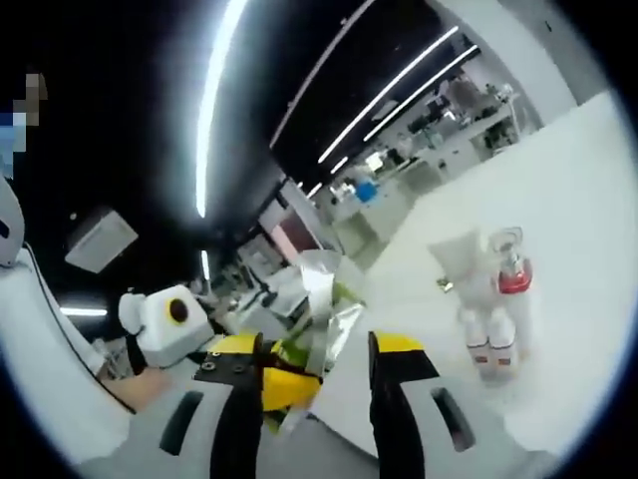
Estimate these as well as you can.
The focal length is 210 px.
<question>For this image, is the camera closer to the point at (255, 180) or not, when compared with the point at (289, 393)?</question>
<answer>nope</answer>
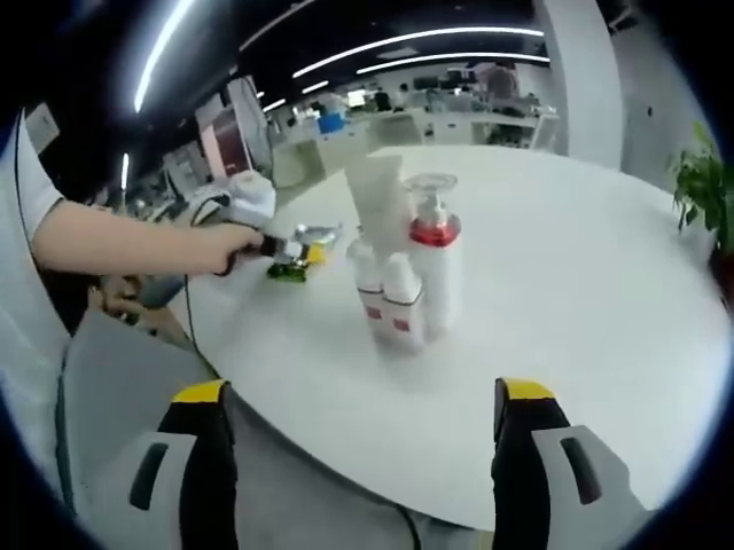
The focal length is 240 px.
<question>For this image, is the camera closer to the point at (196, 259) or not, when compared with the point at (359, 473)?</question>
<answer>nope</answer>
